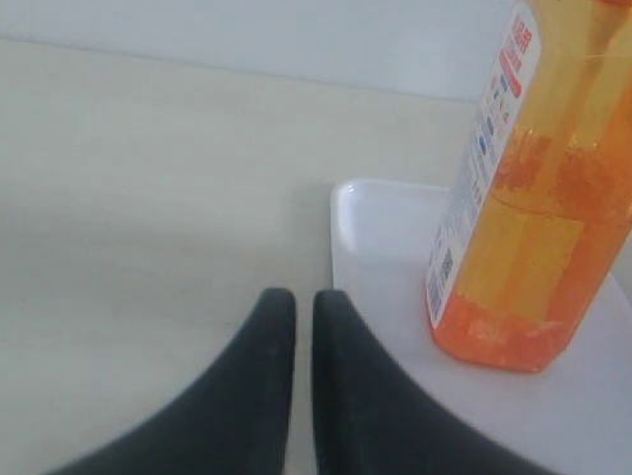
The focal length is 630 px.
- the surface at [199, 326] distance from viewpoint: 37.2 centimeters
- the surface at [82, 104] farther than the surface at [167, 398] by: 24.2 centimeters
- z offset the surface at [64, 141] from the surface at [191, 253]: 9.1 centimeters
- distance camera to the surface at [280, 225]: 46.2 centimeters
- estimated depth of the surface at [595, 417]: 35.9 centimeters
